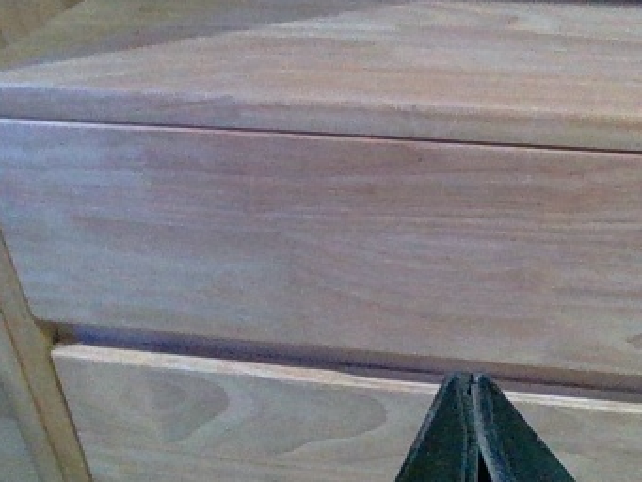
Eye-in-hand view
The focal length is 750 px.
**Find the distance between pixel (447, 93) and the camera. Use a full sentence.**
In this image, the depth of pixel (447, 93) is roughly 33.1 cm.

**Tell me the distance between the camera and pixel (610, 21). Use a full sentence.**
Seen from the camera, pixel (610, 21) lies at a depth of 41.5 cm.

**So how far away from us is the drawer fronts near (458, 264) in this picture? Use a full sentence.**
The range from the camera to the drawer fronts near (458, 264) is 36.2 cm.

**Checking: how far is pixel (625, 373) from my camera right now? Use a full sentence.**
The distance between the lens and pixel (625, 373) is 37.8 cm.

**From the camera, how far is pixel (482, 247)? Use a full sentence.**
In camera coordinates, pixel (482, 247) has a depth of 35.3 cm.

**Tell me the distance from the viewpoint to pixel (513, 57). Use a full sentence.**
The scene depth at pixel (513, 57) is 36.5 cm.

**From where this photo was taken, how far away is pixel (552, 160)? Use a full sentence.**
Judging by eye, pixel (552, 160) is 31.8 cm from the camera.

